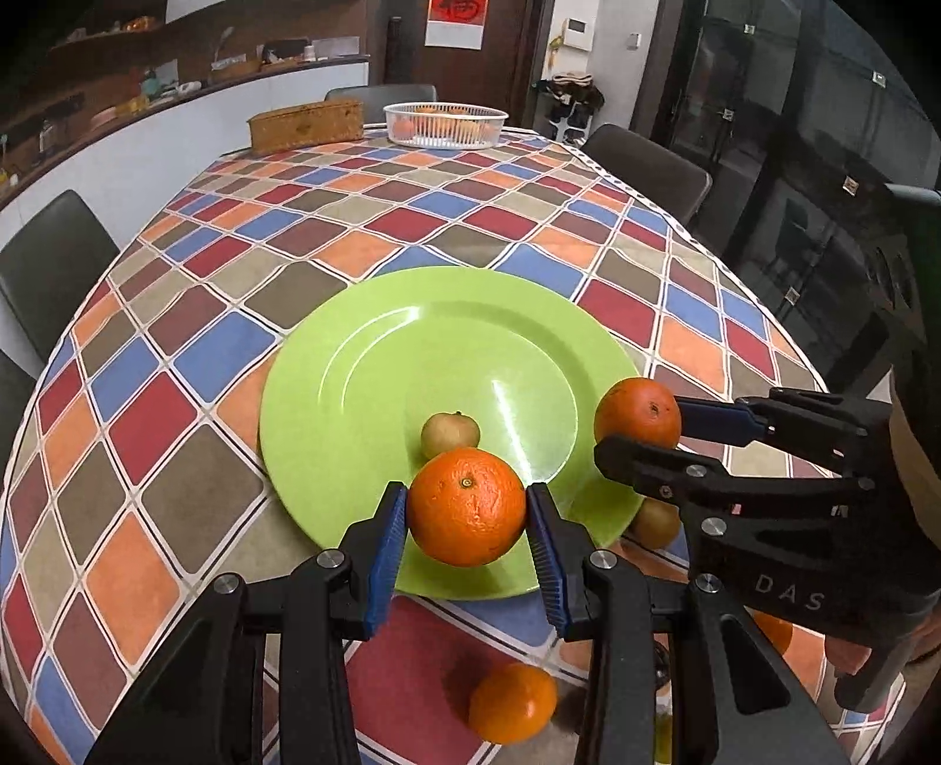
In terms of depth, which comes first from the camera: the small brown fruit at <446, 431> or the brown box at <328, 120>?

small brown fruit

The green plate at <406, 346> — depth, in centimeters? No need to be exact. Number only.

22

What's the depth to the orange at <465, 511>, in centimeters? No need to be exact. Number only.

10

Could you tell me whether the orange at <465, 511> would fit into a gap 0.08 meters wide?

yes

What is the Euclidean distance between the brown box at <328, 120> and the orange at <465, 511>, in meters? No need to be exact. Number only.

0.79

